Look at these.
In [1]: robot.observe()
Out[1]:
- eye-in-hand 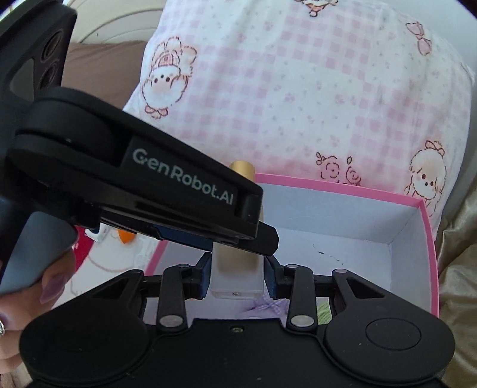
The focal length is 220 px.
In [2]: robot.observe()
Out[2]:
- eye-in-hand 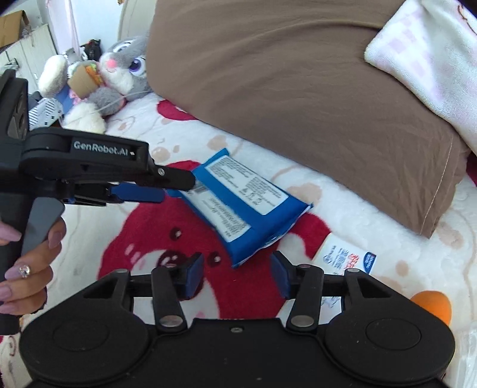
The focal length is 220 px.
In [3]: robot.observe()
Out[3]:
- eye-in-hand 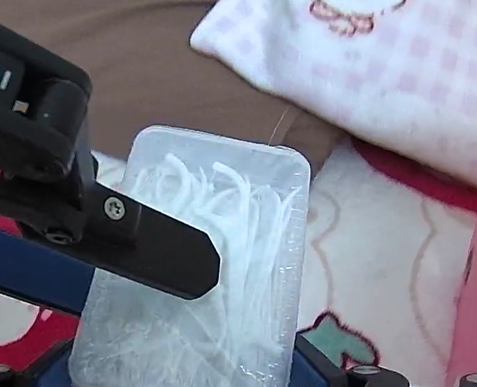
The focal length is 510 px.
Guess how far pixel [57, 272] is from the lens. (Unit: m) Roughly 0.152 m
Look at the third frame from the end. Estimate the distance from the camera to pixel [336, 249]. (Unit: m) Roughly 0.297 m
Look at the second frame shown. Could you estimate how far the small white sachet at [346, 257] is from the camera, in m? Roughly 0.142 m
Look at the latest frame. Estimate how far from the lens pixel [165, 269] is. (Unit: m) Roughly 0.120 m
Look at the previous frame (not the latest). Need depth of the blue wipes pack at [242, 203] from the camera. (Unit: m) Roughly 0.196 m
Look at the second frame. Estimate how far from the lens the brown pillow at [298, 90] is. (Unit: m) Roughly 0.193 m
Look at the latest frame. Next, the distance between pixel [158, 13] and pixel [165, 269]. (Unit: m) Roughly 0.411 m
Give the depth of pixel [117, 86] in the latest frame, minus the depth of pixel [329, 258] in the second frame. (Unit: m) 0.341 m
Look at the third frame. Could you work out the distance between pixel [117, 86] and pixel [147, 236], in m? Roughly 0.396 m
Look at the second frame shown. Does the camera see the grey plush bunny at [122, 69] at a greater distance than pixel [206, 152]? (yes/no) Yes
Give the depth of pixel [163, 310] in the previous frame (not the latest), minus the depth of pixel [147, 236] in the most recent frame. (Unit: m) -0.056 m
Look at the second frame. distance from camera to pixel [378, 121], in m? Roughly 0.150 m
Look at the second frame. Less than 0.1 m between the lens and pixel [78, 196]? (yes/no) No
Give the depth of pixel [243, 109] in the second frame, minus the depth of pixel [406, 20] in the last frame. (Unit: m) -0.117 m
